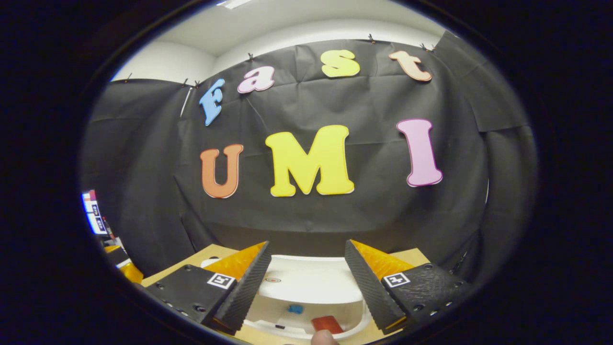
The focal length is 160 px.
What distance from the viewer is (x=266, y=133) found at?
64.6 cm

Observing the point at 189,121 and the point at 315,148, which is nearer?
the point at 315,148

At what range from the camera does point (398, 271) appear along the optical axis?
0.254 feet

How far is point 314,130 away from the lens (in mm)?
600

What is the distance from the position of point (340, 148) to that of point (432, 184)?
0.427 meters

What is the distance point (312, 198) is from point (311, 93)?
0.534 m

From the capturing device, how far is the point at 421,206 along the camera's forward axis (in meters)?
0.499

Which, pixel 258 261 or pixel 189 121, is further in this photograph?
pixel 189 121

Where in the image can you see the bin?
[354, 328]

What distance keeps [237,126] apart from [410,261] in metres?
1.117

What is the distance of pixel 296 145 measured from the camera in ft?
2.024

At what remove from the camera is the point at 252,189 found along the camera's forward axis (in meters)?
0.678

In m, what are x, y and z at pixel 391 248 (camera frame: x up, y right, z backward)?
(-0.371, 0.383, -0.565)

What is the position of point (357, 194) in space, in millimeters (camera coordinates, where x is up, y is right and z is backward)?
(-72, 189, -574)

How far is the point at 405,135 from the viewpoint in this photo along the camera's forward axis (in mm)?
498

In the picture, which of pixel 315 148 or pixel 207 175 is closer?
pixel 315 148

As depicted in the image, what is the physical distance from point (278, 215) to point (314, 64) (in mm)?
881

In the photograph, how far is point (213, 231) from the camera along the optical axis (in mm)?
747
